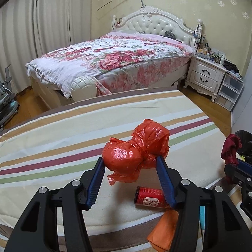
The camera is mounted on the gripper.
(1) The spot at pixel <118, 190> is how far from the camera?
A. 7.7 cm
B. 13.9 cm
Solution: B
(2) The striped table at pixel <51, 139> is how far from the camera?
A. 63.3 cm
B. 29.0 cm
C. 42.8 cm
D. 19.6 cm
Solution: D
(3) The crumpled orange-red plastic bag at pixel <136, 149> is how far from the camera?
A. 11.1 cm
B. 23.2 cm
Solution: A
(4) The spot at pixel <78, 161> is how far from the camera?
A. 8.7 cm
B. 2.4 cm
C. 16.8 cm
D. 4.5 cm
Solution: C
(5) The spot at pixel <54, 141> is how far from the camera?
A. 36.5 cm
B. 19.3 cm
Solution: B
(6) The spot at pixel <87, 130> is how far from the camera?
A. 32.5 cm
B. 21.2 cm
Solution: B
